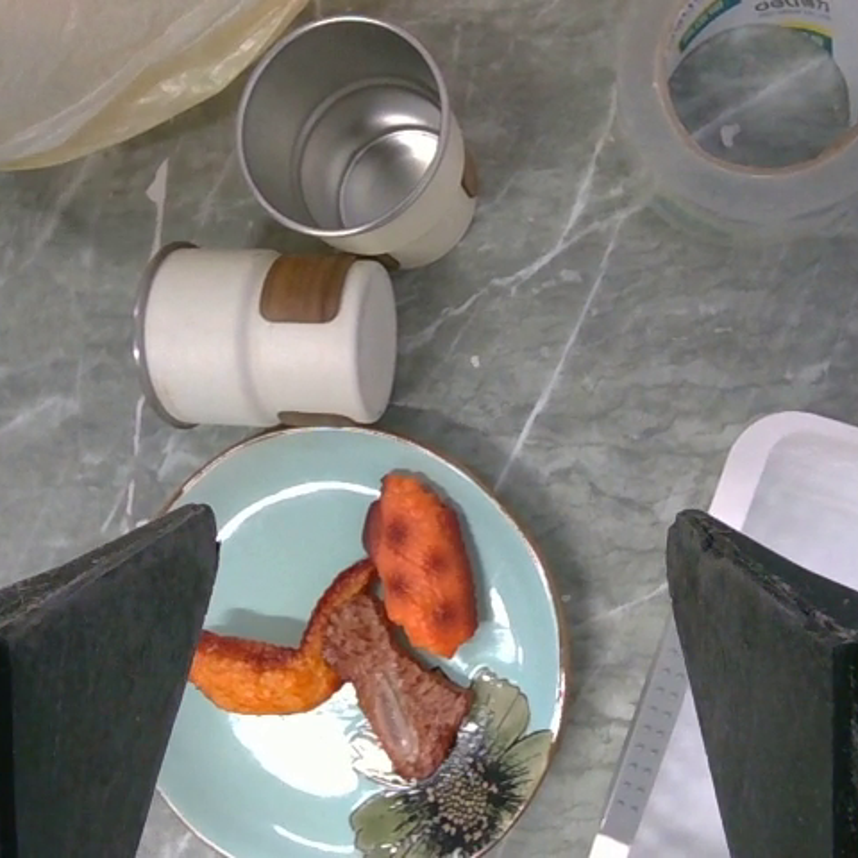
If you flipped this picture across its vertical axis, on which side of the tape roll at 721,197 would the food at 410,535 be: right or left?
right
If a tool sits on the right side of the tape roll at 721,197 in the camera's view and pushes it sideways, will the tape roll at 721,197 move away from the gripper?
no
